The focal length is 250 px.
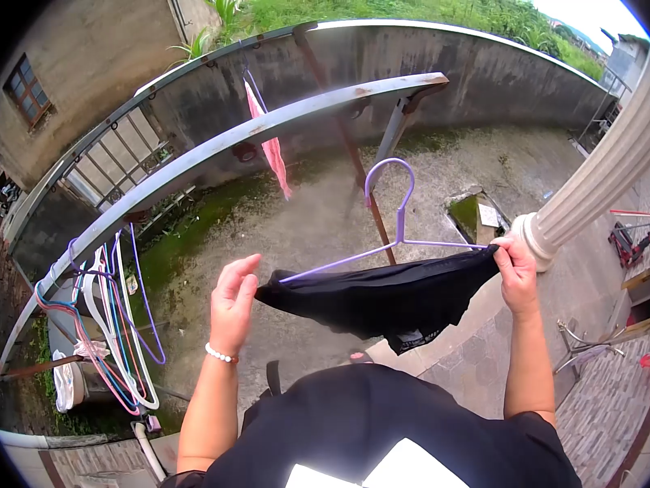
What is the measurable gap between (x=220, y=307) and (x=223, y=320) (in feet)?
0.06

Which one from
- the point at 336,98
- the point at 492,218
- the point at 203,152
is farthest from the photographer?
the point at 492,218

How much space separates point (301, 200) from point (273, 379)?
154.6 centimetres

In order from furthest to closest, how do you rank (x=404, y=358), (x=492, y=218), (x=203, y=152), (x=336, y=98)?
1. (x=492, y=218)
2. (x=404, y=358)
3. (x=336, y=98)
4. (x=203, y=152)

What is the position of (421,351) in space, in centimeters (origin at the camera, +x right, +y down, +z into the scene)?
(54.5, 60.7, 125.5)

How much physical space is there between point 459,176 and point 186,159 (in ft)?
7.31

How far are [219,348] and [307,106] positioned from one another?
1.064 ft

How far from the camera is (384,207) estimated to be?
180.3 cm

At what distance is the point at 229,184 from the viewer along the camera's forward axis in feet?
6.24

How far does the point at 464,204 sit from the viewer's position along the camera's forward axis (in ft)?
5.90

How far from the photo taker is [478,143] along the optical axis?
6.802 feet

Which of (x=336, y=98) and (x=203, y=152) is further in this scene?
(x=336, y=98)

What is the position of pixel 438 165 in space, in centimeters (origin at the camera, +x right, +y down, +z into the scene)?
(99.6, -70.7, 198.8)

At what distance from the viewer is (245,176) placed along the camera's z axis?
1935 millimetres

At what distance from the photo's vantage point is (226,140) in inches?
9.81

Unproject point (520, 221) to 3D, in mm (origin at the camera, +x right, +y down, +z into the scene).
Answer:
(1448, -191, 1444)

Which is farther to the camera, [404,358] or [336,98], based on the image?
[404,358]

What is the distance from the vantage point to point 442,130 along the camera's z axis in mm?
2115

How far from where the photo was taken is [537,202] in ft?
6.23

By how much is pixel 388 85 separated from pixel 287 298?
0.34 m

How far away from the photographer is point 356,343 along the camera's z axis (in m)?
1.35

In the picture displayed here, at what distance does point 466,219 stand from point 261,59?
71.67 inches
